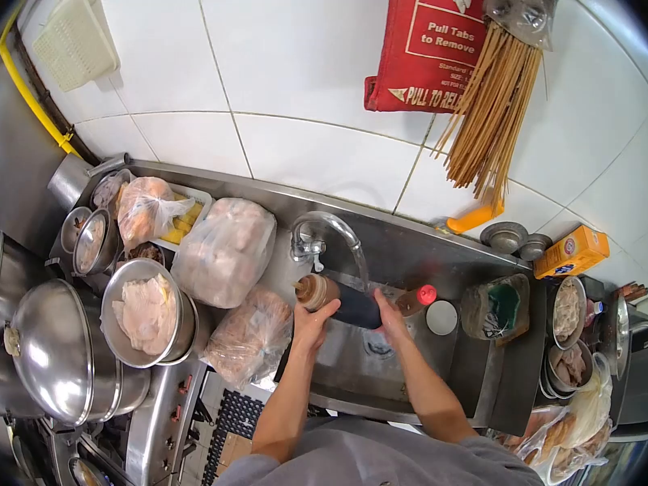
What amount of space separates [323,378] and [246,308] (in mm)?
343

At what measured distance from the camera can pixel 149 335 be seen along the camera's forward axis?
30.9 cm

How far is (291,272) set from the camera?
0.573 metres

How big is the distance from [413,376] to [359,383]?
0.291 meters

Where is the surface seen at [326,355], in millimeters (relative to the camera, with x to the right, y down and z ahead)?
(9, 325, 677)

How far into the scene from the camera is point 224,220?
0.487m

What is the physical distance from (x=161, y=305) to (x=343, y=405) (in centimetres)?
40.7

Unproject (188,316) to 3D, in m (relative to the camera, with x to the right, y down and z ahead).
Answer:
(-0.251, 0.136, 0.402)

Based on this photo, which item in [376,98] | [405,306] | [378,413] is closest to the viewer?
[376,98]

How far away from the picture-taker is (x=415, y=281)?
705mm

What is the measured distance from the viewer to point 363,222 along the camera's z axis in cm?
50.0

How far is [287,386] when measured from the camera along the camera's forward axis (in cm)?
39.1

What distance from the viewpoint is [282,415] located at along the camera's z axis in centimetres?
35.3

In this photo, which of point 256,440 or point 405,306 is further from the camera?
point 405,306

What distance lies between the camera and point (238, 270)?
453 millimetres

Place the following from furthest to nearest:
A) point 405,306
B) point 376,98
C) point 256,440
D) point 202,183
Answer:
point 405,306
point 202,183
point 256,440
point 376,98

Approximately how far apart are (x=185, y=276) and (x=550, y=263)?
755 mm

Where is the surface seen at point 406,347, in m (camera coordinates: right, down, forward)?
(0.165, 0.208, 0.453)

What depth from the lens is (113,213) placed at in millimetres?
542

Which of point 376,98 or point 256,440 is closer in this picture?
point 376,98

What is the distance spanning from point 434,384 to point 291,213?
1.563 ft

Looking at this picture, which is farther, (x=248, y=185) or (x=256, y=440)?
(x=248, y=185)

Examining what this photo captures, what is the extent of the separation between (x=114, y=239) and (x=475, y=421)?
1011 mm
